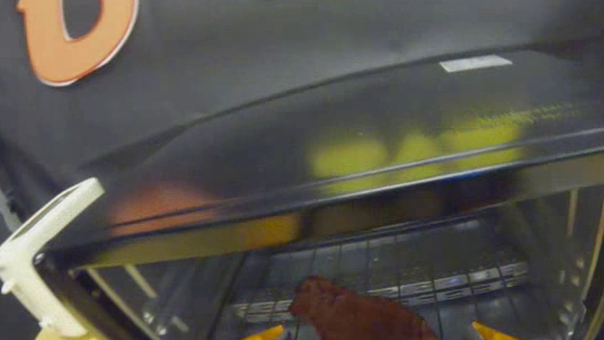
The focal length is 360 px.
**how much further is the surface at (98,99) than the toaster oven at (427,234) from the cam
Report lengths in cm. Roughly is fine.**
21

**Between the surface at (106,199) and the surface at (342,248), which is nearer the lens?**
surface at (106,199)

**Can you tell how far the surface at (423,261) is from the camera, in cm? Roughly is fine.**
26

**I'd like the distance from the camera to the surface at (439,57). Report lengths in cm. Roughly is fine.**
43

